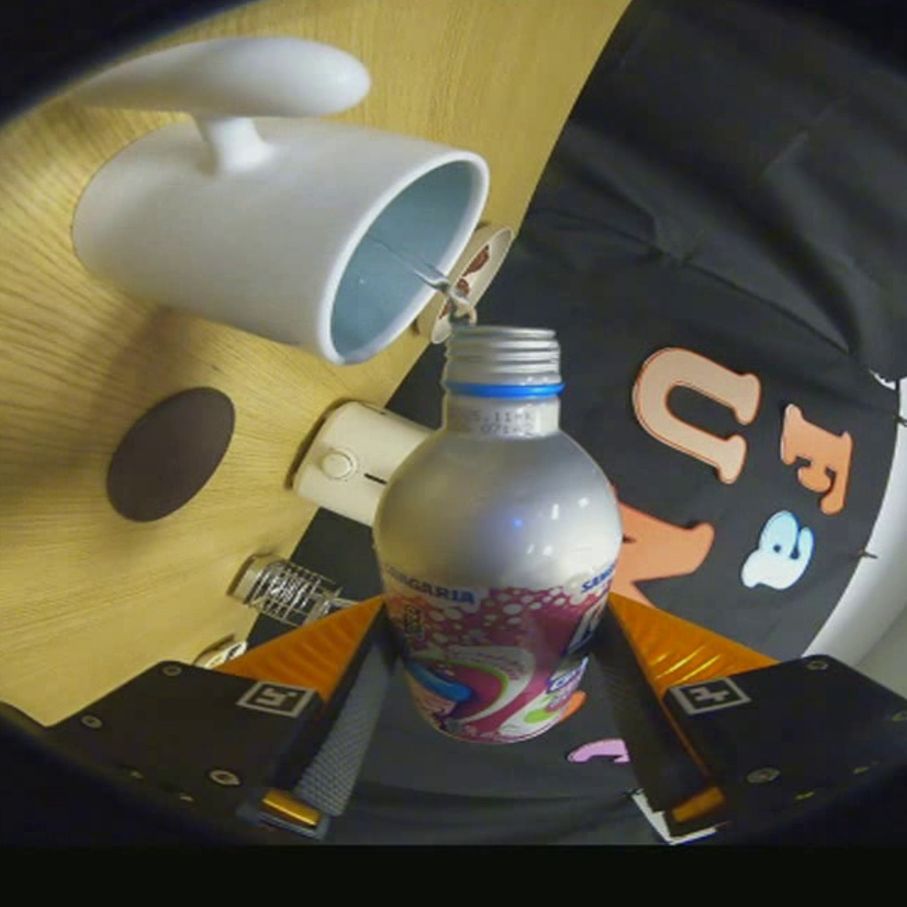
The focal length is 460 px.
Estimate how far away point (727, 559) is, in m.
0.692
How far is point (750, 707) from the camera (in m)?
0.063
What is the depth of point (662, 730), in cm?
6.9
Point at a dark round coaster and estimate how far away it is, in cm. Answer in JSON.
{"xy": [170, 454], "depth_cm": 20.5}
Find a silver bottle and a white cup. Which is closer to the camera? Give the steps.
Silver bottle: pixel (499, 530), depth: about 9.6 cm
White cup: pixel (273, 233), depth: about 7.5 cm
Comparison: 7.5 < 9.6
Closer to the camera: white cup
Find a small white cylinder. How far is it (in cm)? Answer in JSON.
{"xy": [353, 463], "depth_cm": 39.2}
